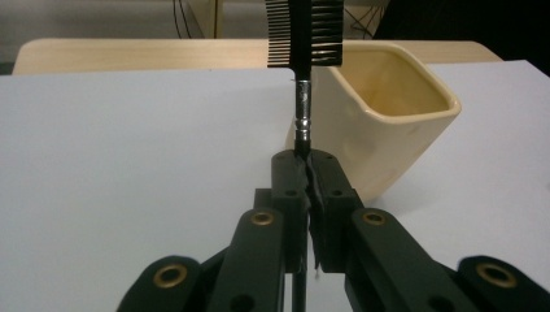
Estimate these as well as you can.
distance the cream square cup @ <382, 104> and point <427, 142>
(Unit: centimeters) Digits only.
6.2
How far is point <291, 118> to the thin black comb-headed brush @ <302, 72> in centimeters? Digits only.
21.5
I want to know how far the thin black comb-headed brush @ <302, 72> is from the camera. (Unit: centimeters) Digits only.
8.4
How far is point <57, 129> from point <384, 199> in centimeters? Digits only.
29.1
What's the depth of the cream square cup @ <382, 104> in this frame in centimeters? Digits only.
23.9
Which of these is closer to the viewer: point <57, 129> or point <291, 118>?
point <57, 129>
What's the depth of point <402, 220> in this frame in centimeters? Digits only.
24.8
